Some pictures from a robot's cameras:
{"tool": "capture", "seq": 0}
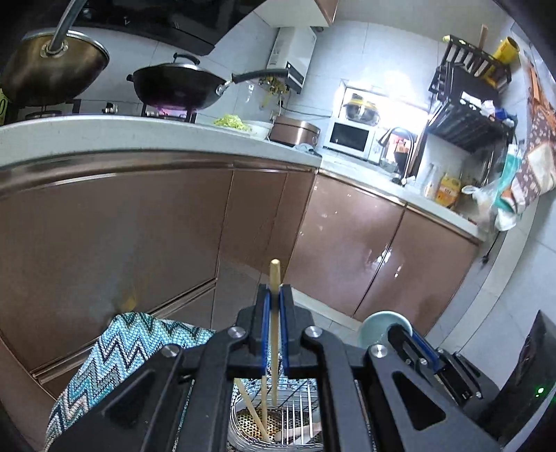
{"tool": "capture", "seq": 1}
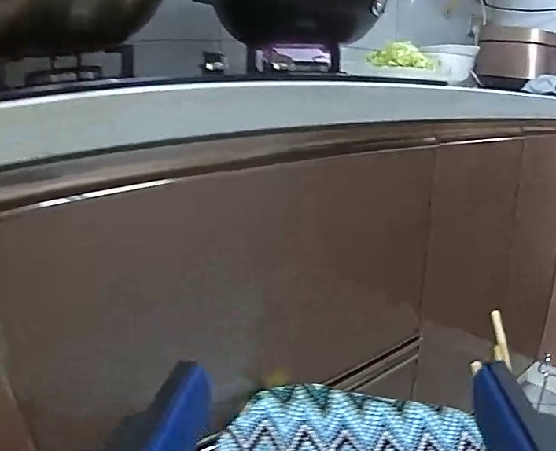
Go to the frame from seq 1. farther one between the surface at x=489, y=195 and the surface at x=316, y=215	surface at x=489, y=195
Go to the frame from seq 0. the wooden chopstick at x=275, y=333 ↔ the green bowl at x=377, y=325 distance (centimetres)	10
